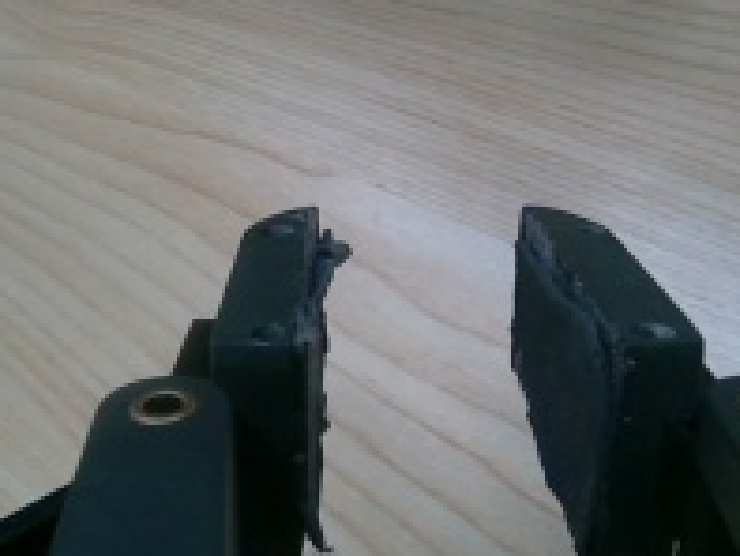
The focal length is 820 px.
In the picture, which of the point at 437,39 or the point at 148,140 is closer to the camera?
the point at 437,39

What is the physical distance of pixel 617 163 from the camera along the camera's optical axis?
0.513 feet

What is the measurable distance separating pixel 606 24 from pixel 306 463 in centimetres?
12.7

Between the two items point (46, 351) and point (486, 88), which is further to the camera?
point (46, 351)

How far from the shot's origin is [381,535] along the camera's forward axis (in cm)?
15.1

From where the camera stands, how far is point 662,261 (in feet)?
0.480

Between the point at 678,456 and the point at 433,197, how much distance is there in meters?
0.103

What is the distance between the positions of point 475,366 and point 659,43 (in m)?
0.074

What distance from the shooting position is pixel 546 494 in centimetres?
14.1

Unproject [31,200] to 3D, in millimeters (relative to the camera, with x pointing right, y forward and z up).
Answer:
(-95, 228, 22)

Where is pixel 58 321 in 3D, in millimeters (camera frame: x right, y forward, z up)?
(-79, 206, -11)

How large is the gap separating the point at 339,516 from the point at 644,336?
96mm

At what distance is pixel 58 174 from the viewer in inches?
8.93

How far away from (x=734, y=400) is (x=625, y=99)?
0.334 feet

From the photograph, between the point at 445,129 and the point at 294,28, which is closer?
the point at 445,129

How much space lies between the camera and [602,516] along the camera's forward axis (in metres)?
0.079

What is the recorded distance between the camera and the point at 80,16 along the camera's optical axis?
0.250 metres

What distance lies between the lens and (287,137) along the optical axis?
195mm

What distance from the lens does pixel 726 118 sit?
0.492 ft

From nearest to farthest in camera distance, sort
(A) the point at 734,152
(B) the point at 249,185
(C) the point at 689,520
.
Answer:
1. (C) the point at 689,520
2. (A) the point at 734,152
3. (B) the point at 249,185

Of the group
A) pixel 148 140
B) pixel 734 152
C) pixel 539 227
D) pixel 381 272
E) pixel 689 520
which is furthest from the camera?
pixel 148 140

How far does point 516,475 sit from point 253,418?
80mm

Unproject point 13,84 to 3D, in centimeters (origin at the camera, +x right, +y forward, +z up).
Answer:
(-11.3, 25.2, 6.1)
